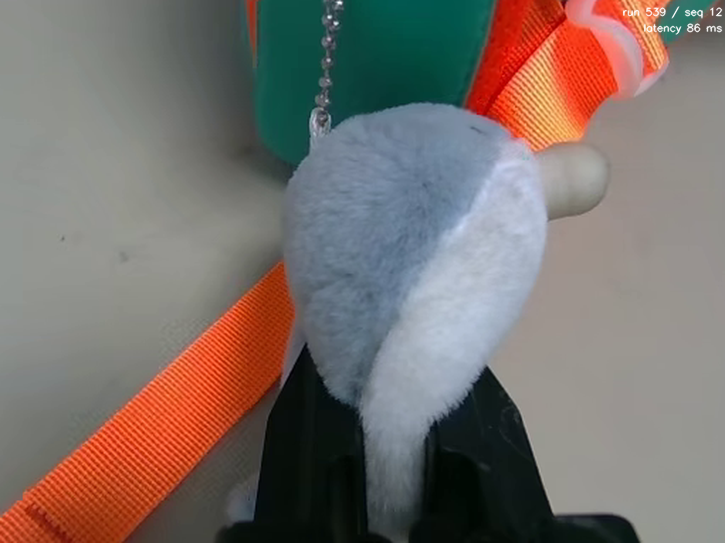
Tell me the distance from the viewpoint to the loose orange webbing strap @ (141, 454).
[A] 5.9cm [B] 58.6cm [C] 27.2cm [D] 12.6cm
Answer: D
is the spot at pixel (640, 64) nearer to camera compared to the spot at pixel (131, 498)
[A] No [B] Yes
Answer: A
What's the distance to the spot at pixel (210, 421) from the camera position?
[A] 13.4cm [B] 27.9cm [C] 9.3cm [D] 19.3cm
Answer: A
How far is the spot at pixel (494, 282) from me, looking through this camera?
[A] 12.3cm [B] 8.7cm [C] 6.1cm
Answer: B
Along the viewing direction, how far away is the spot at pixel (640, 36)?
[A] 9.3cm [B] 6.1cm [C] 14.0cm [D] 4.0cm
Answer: C
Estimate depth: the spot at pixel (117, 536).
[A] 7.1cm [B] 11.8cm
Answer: B
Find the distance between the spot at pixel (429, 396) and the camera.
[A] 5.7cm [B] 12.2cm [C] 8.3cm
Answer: C
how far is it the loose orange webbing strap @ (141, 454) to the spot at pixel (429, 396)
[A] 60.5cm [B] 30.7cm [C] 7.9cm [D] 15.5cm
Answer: C
